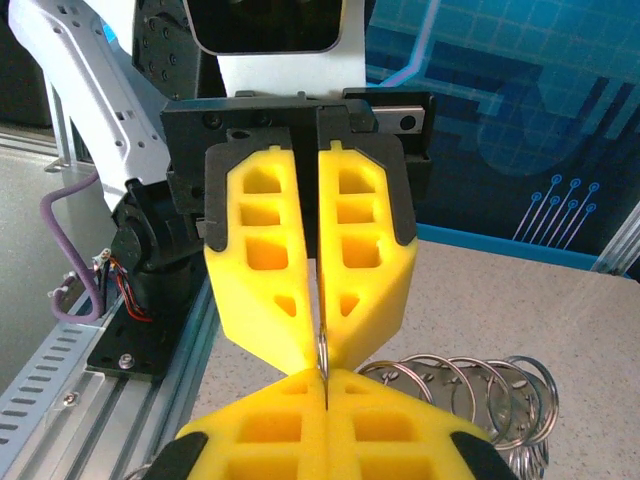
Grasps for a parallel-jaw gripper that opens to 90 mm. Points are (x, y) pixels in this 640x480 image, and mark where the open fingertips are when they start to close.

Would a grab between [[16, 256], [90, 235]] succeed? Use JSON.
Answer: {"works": true}

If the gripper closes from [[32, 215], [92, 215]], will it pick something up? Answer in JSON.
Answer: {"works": true}

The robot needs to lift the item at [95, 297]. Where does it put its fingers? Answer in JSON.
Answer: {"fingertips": [[39, 217], [81, 215]]}

